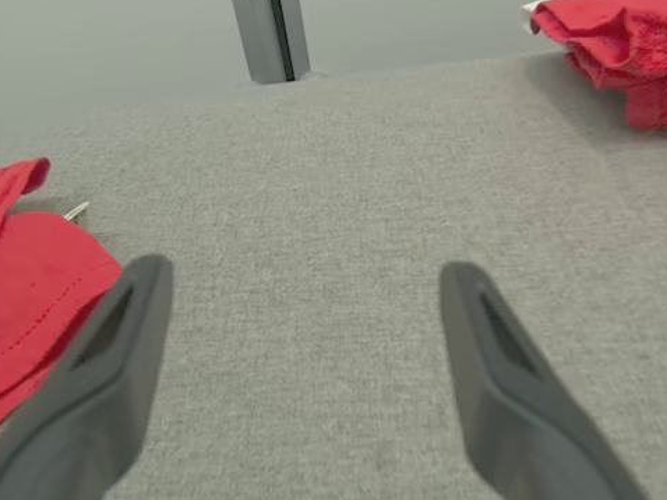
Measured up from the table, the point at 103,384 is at 96mm.
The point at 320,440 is 0mm above the table.
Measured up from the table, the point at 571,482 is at 87mm.
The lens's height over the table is 154mm.
